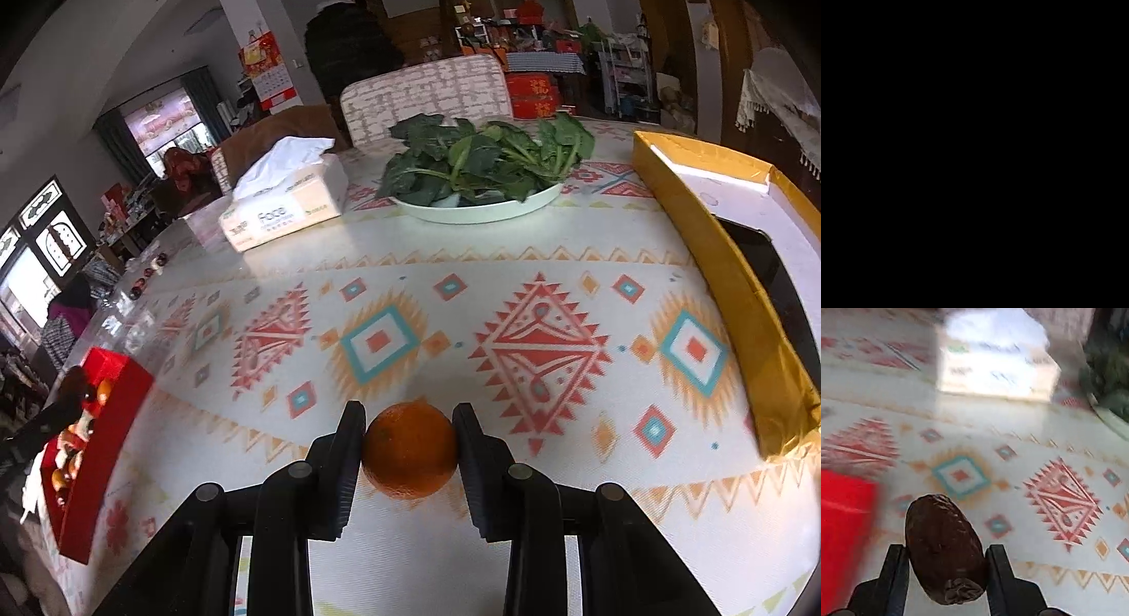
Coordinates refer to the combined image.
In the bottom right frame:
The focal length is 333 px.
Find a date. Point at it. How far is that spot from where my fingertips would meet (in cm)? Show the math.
Where the fingertips would meet: pixel (946, 554), depth ≈ 13.1 cm
Date: pixel (945, 557), depth ≈ 10.9 cm
Ahead = object depth - fingertip depth = 10.9 - 13.1 = -2.2 cm
Right of the fingertips ≈ 0.0 cm
Down from the fingertips ≈ -0.5 cm
Straight-line distance = √(ahead² + right² + down²) = √((-2.2)² + 0.0² + (-0.5)²) = 2.3 cm
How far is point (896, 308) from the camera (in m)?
0.598
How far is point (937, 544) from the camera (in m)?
0.112
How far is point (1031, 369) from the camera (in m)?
0.355
